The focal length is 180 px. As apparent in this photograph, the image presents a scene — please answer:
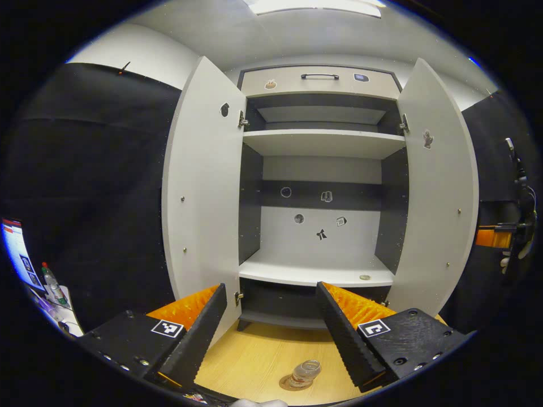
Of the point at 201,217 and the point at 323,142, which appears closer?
the point at 201,217

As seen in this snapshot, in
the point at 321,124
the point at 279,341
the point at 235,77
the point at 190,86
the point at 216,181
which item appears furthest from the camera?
the point at 235,77

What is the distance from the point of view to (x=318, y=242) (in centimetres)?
65.8

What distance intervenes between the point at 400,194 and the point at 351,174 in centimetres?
22.5

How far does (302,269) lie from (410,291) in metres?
0.326

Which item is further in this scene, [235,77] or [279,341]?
[235,77]

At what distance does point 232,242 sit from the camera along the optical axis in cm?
42.9

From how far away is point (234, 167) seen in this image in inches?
16.55

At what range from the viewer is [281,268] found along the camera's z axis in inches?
20.15

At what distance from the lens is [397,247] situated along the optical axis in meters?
0.403

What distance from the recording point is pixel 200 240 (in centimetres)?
30.1

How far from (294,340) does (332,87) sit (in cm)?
94.1

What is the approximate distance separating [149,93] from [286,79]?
2.547 ft

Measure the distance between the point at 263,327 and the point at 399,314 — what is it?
0.685 meters

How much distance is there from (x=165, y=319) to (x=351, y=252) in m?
0.684

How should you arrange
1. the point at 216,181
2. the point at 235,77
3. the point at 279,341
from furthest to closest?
the point at 235,77 → the point at 279,341 → the point at 216,181

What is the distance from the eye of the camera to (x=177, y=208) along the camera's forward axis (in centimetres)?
24.0

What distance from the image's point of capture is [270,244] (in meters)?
0.705

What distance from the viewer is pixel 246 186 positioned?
531mm

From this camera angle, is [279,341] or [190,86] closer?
[190,86]

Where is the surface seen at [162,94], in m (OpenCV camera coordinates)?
(-0.619, -0.705, 0.685)

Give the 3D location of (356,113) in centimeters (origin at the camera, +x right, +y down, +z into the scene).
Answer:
(29.3, -35.2, 49.6)

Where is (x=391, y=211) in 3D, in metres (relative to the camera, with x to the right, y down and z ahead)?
(0.386, 0.029, 0.486)
